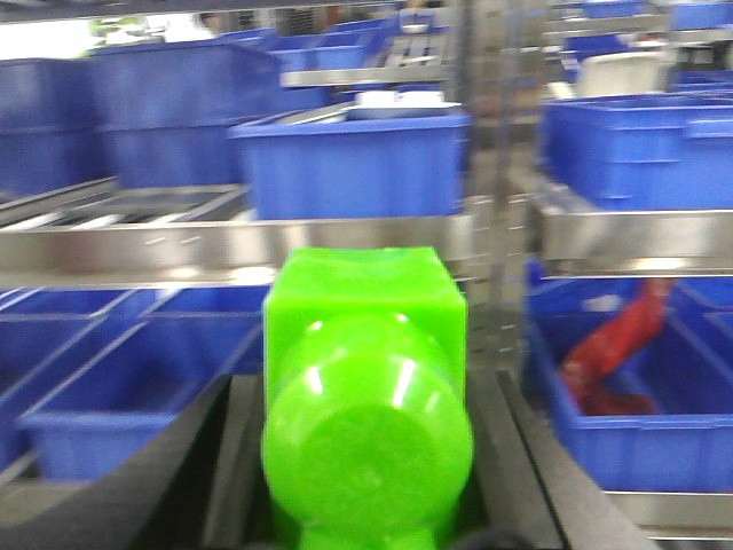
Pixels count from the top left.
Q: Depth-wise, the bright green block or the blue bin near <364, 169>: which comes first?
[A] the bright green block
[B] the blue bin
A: A
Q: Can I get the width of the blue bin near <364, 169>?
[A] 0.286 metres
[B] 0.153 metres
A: B
